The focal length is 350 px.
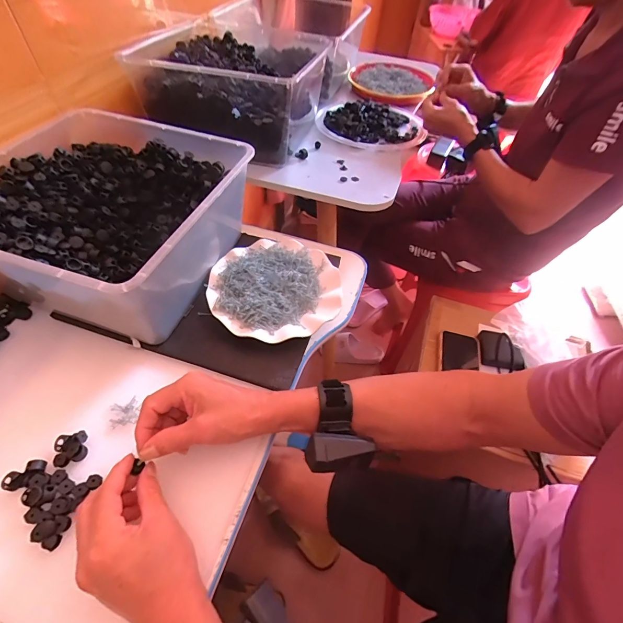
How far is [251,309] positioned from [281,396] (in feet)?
0.440

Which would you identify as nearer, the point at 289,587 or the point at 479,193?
the point at 479,193

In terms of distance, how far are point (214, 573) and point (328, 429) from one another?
0.164 metres

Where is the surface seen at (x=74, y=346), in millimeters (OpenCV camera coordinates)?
(-301, 45, 446)

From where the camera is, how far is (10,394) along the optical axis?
40.5 centimetres

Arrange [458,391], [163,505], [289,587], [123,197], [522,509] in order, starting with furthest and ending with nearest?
[289,587]
[123,197]
[522,509]
[458,391]
[163,505]

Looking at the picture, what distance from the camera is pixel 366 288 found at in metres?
1.361

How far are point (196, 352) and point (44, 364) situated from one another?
0.181 m

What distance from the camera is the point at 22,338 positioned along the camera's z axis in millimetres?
454

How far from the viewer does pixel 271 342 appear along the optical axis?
0.440 m

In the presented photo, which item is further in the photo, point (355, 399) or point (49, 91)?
point (49, 91)

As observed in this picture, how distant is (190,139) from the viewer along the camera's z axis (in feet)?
1.708

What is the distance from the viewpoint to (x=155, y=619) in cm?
25.9

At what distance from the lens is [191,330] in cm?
46.6

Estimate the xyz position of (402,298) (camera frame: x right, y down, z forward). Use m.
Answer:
(0.291, -0.041, 1.121)

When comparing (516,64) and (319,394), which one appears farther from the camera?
(516,64)

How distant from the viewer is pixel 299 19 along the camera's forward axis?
117.1 centimetres

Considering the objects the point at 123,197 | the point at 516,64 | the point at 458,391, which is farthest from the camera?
the point at 516,64

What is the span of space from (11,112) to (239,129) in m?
0.317

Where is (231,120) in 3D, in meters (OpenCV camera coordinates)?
(-0.136, -0.324, 0.597)

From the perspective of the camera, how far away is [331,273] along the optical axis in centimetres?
51.3

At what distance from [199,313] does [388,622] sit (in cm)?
83.8

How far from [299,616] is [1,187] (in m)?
0.998
